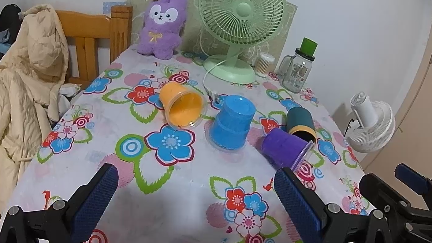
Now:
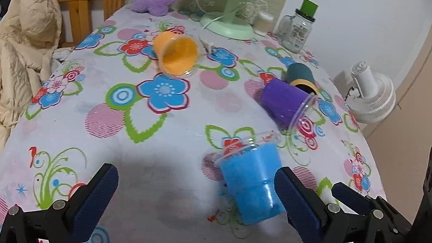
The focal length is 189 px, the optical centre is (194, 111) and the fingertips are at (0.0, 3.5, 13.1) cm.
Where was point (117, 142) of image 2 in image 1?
[127, 193]
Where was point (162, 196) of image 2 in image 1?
[170, 242]
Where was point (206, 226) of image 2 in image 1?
out of view
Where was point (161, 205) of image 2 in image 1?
out of view
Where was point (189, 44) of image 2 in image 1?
[194, 96]
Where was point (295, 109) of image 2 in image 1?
[294, 158]
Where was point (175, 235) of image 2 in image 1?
out of view
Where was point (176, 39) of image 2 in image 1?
[183, 93]
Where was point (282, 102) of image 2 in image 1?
[282, 153]
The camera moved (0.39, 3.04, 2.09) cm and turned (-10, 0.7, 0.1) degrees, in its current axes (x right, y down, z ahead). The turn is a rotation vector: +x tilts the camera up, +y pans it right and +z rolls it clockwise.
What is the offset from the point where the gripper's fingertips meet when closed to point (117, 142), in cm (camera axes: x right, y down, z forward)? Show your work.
In image 1: (127, 193)
Lens distortion: too large to triangulate
Depth by eye: about 21.5 cm
Right of the camera: about -9.5 cm
Down from the camera: about 3.8 cm
From the fingertips = (right, down, depth) - fingertips = (-9.5, 3.8, 21.5) - (0.0, 3.5, 13.1) = (-9.5, 0.3, 8.4) cm
Between the fingers? no
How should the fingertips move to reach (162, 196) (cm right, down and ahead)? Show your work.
In image 1: (170, 242)
Lens distortion: too large to triangulate
Depth by eye: about 18.4 cm
Right of the camera: about -3.4 cm
Down from the camera: about 9.0 cm
From the fingertips = (right, down, depth) - fingertips = (-3.4, 9.0, 18.4) - (0.0, 3.5, 13.1) = (-3.4, 5.5, 5.3) cm
Between the fingers? no
